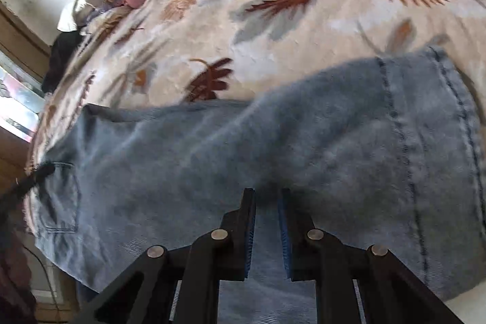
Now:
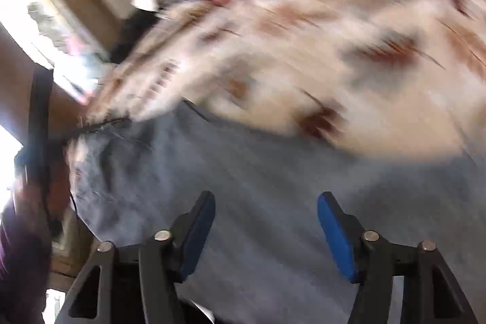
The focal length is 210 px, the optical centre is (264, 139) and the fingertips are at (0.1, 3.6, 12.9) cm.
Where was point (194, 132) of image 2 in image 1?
[98, 133]
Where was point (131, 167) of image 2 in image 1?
[60, 191]
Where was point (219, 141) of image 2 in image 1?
[118, 134]
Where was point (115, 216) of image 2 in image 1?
[63, 242]
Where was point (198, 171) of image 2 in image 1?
[105, 173]
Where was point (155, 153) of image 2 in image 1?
[76, 168]
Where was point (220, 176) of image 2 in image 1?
[122, 171]
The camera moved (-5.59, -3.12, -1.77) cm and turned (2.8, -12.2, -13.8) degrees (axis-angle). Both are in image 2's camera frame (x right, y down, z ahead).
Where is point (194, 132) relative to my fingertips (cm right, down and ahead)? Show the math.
Same point in image 1: (98, 133)
Lens distortion: too large to triangulate
Depth ~ 26.4 cm
Right of the camera ~ -9.2 cm
Down from the camera ~ -1.0 cm
From the fingertips = (right, down, depth) - fingertips = (-9.2, -1.0, 26.4) - (0.1, 3.6, 12.9) = (-9.3, -4.6, 13.5) cm
Would the fingertips close on that exact spot? no
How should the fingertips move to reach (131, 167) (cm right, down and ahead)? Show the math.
Same point in image 1: (60, 191)
Lens distortion: too large to triangulate
Depth ~ 27.1 cm
Right of the camera ~ -20.3 cm
Down from the camera ~ 4.2 cm
From the fingertips = (right, down, depth) - fingertips = (-20.3, 4.2, 27.1) - (0.1, 3.6, 12.9) = (-20.4, 0.6, 14.2) cm
Would the fingertips close on that exact spot? no
